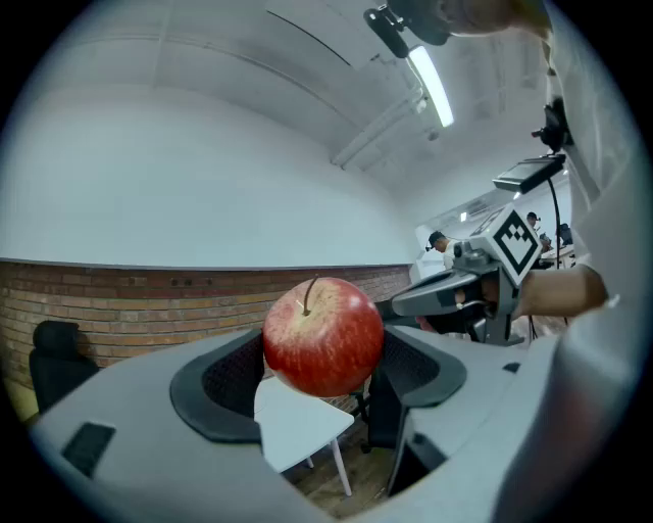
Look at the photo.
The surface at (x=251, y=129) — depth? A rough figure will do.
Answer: 3 feet.
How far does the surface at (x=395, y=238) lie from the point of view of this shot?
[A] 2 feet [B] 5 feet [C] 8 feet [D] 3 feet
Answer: C
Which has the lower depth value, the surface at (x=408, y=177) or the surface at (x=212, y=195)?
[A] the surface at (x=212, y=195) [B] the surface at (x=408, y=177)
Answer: A
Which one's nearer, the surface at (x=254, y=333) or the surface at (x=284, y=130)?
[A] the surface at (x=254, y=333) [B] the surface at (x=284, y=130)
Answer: A
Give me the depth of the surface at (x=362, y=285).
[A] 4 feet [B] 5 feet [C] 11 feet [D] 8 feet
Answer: B
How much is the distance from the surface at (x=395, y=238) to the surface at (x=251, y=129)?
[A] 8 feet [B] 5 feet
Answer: A
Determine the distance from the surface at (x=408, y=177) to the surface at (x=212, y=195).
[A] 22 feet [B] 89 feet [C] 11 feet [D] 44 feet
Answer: C
